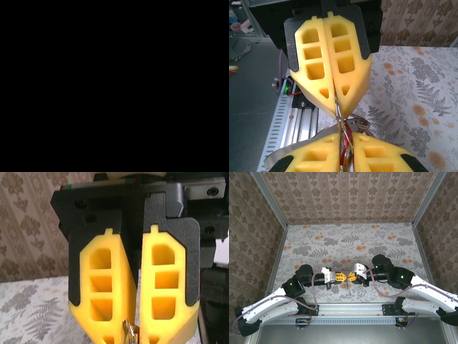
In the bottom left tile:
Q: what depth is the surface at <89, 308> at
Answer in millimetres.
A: About 112mm.
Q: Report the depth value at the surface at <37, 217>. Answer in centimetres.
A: About 78.3cm.
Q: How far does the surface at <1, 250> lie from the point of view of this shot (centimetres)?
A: Its depth is about 86.8cm.
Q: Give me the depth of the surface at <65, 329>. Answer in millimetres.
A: 578mm.
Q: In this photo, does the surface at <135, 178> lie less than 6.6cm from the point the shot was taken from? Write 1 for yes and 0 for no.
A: 0
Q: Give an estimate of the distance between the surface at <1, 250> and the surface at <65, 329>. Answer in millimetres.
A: It comes to 440mm.
